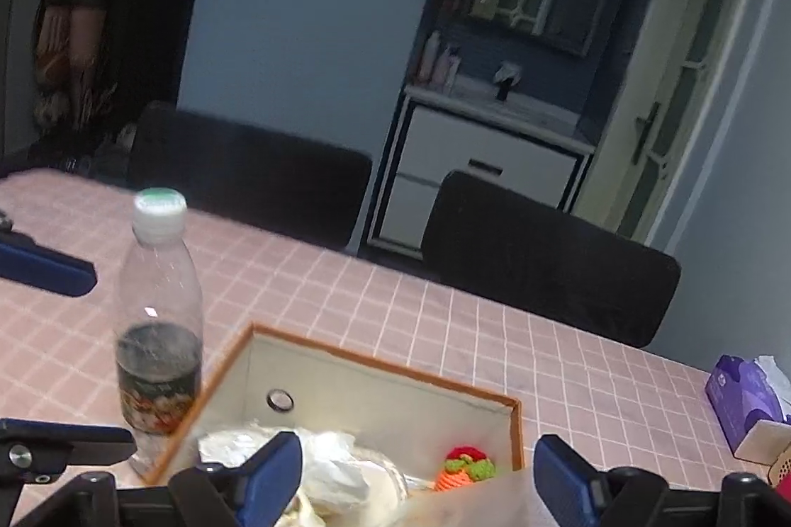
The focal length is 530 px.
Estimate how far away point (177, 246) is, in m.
0.283
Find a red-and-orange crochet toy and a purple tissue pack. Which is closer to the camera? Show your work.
Red-and-orange crochet toy: pixel (465, 467), depth ≈ 39.4 cm
Purple tissue pack: pixel (745, 403), depth ≈ 59.0 cm
Depths: 39.4 < 59.0
Answer: red-and-orange crochet toy
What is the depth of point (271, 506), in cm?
11.1
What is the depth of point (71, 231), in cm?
61.1
